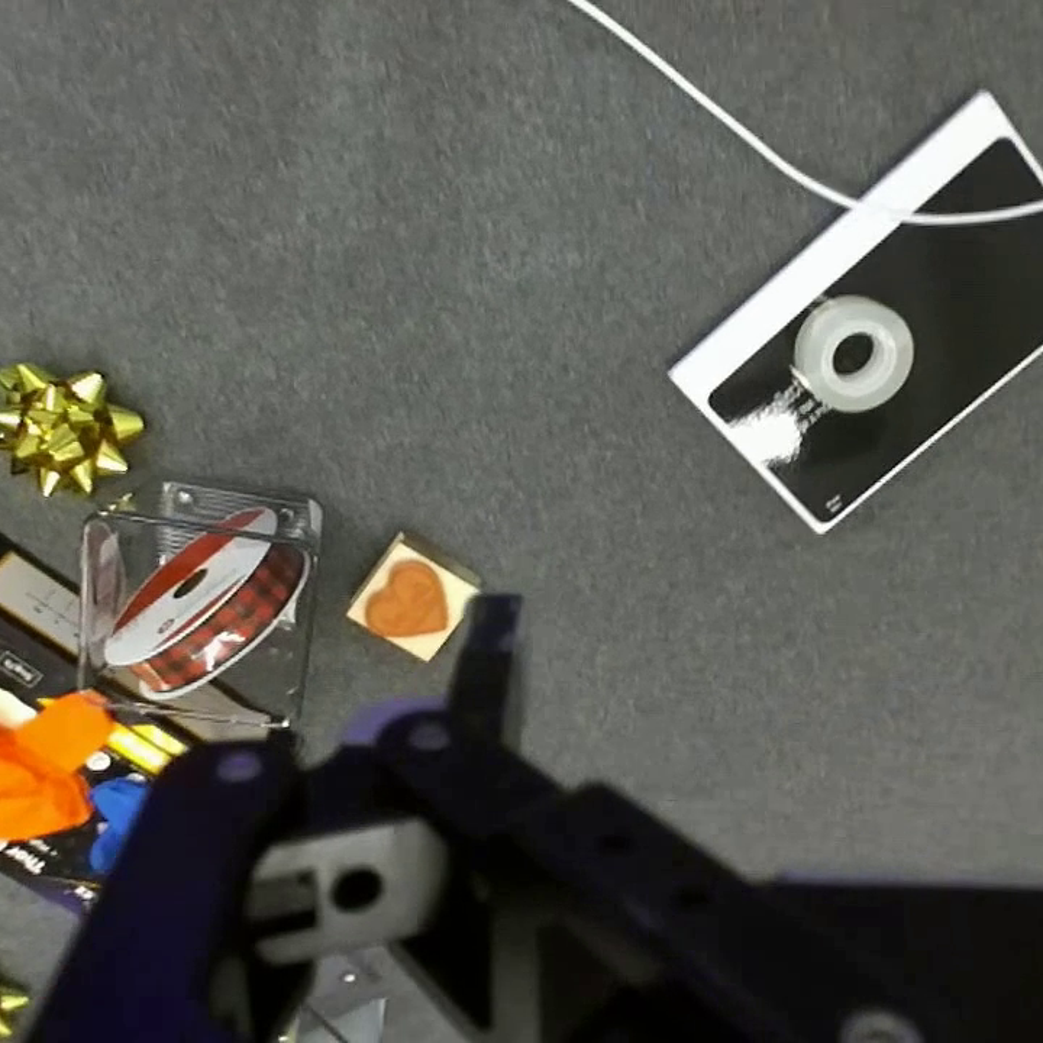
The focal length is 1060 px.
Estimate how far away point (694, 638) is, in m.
0.595
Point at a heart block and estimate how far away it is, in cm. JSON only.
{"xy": [412, 599], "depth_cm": 54.6}
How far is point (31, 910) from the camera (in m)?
0.617
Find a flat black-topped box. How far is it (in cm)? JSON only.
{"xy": [945, 291], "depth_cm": 51.7}
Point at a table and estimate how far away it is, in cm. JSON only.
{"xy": [512, 317], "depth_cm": 51.7}
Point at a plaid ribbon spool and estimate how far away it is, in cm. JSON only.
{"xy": [222, 616], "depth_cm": 45.9}
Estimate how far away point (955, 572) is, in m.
0.590
